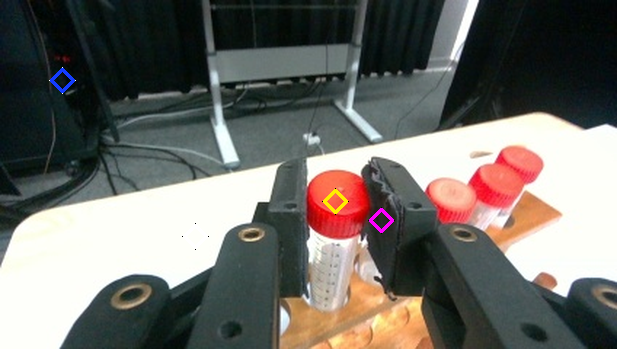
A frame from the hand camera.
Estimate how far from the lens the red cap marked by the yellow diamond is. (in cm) about 9.1 cm
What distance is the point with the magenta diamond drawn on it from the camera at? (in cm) about 8.4 cm
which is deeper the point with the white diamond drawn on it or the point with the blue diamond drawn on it the point with the blue diamond drawn on it
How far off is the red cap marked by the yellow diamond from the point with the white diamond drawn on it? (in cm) about 22.2 cm
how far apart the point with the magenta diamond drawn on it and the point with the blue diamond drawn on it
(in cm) about 145.4 cm
